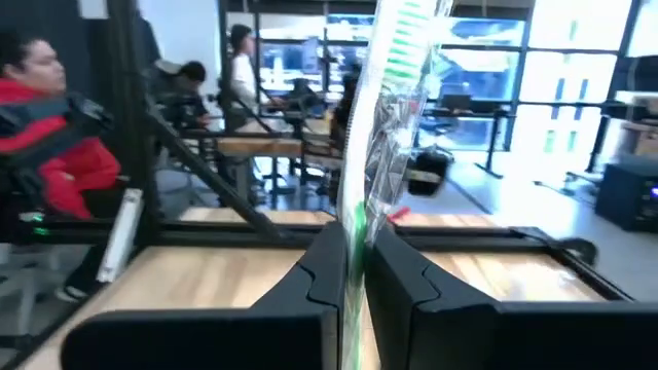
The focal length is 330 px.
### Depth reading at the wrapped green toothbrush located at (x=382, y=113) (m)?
approximately 0.10 meters

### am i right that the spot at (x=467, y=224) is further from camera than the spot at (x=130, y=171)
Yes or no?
yes

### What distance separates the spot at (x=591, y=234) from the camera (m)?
approximately 2.50 meters

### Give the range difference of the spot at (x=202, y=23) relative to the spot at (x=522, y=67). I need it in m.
approximately -0.85 meters

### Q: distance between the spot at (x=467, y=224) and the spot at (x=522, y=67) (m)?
approximately 4.41 meters

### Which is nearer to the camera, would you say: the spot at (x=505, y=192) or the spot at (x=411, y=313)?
the spot at (x=411, y=313)

